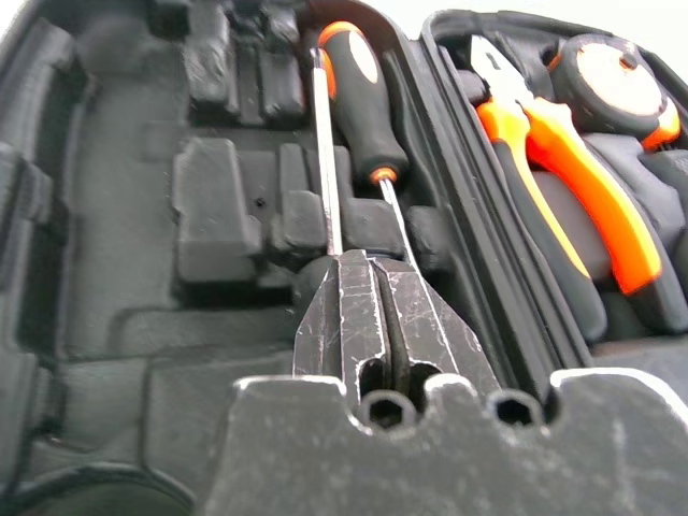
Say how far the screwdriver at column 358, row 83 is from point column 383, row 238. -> 7.3 centimetres
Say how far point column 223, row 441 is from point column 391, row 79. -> 16.6 centimetres
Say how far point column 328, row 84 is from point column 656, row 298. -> 14.2 centimetres
